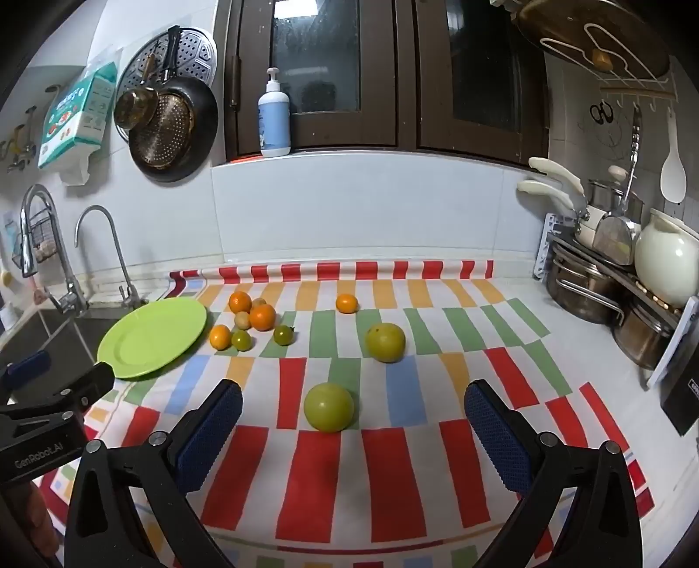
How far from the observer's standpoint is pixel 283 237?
516 mm

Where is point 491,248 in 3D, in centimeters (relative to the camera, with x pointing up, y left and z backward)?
(11.5, -31.1, -54.2)

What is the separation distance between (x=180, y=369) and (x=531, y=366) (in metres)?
0.488

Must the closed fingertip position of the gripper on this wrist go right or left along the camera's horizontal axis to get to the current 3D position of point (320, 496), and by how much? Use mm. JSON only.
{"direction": "left", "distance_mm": 30}

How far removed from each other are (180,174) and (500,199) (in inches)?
26.11

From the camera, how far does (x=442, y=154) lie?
49.2cm

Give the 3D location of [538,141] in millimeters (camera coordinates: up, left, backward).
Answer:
(396, -462, -466)

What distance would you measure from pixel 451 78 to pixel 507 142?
0.647 ft

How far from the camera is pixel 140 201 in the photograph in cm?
44.2

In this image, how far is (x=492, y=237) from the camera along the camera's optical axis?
527 millimetres

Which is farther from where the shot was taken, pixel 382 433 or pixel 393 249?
pixel 393 249

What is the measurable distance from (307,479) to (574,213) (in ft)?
2.456

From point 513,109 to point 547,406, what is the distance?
0.629m

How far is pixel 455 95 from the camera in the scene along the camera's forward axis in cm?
42.8

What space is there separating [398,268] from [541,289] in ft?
1.122

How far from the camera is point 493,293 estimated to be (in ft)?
1.577

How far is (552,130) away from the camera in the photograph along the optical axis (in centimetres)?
43.5

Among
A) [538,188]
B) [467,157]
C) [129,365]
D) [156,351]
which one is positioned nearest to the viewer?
[129,365]

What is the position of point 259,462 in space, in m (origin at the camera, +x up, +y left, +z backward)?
(-0.153, 0.089, -0.210)

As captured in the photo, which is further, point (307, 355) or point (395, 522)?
point (307, 355)

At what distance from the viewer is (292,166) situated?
44.6 centimetres

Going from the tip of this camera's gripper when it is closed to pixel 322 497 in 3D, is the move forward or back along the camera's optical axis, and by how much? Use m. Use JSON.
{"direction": "forward", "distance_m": 0.054}

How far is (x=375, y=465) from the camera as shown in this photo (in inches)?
8.32

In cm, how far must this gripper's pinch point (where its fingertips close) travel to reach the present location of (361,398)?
17.2

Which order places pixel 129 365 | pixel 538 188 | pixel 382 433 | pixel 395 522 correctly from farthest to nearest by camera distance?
pixel 538 188 → pixel 129 365 → pixel 382 433 → pixel 395 522

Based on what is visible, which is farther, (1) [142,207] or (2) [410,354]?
(1) [142,207]

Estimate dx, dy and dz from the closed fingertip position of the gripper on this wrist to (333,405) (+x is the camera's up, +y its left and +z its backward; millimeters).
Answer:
(-60, 20, -105)
